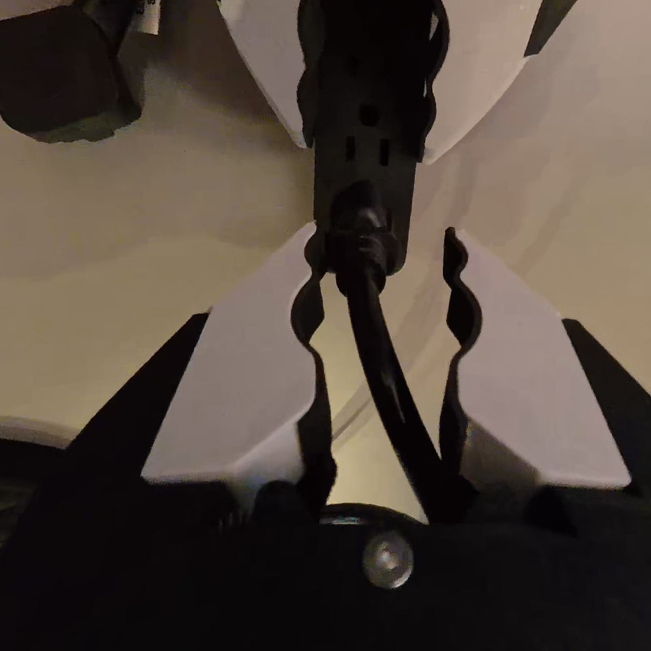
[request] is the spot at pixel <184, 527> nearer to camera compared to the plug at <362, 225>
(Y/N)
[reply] Y
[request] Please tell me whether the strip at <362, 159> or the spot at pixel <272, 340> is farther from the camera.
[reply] The strip at <362, 159> is more distant.
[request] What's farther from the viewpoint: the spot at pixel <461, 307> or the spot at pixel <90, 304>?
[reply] The spot at pixel <90, 304>, by depth.
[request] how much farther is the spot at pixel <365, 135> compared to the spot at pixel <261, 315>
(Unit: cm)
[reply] The spot at pixel <365, 135> is 5.0 cm farther back.
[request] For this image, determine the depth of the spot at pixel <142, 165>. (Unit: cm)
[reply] Somewhere near 18.1 cm.
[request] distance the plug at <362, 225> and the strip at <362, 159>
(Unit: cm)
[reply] Approximately 3.2 cm.
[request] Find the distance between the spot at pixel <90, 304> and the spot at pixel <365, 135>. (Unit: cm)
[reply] I get 15.1 cm.
